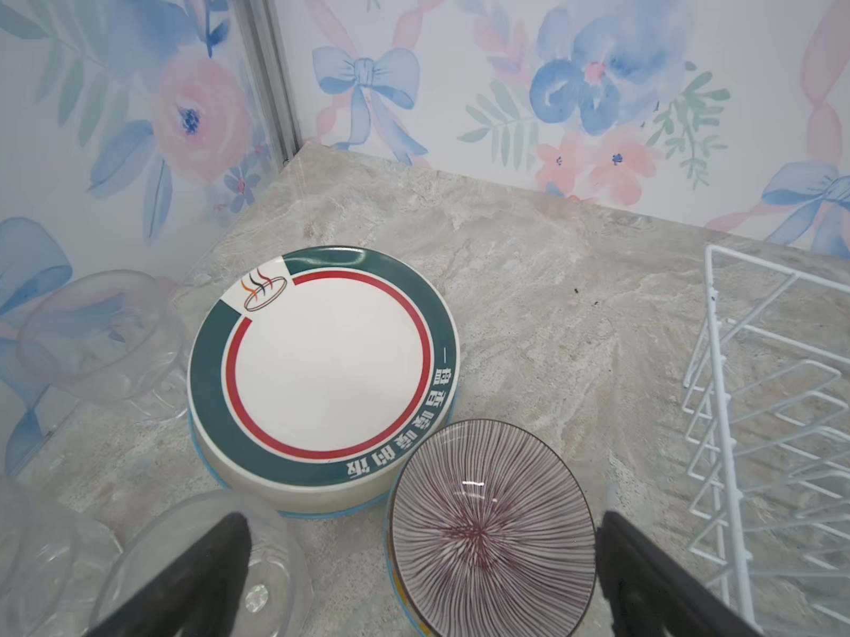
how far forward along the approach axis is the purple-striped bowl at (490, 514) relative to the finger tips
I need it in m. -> about 0.10 m
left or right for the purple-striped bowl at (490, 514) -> right
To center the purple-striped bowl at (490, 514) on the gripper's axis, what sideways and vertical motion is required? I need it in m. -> right: 0.05 m; down: 0.13 m
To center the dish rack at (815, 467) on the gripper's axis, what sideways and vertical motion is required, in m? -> right: 0.33 m; down: 0.14 m
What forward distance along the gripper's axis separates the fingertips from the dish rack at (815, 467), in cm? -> about 15 cm
